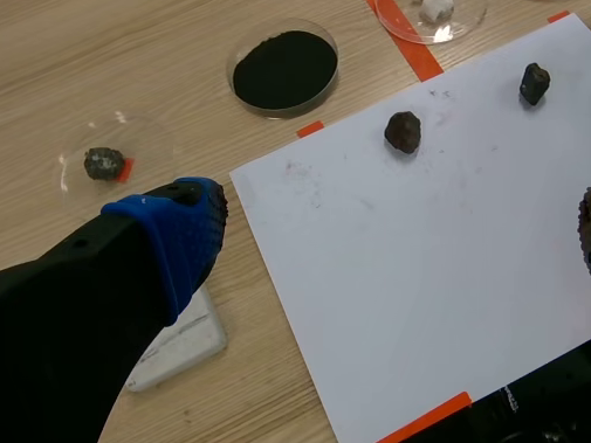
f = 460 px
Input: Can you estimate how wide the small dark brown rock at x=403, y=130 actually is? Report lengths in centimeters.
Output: Approx. 2.5 cm.
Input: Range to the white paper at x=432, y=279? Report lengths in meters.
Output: Approx. 0.293 m.
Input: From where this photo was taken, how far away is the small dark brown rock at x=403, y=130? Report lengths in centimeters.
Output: Approx. 31.6 cm.
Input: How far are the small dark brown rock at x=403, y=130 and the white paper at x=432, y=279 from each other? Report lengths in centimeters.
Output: Approx. 10.3 cm.
